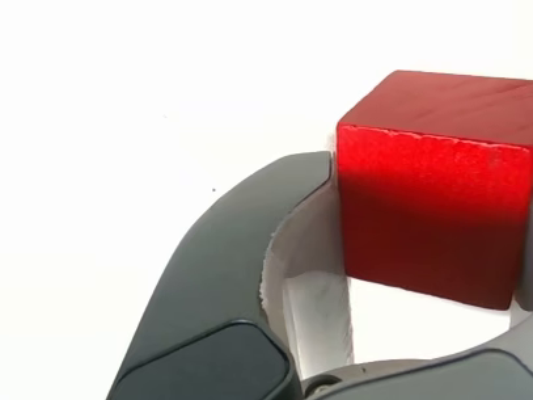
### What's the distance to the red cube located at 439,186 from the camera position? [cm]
Roughly 10.2 centimetres.

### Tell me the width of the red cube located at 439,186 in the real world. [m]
Roughly 0.039 metres.

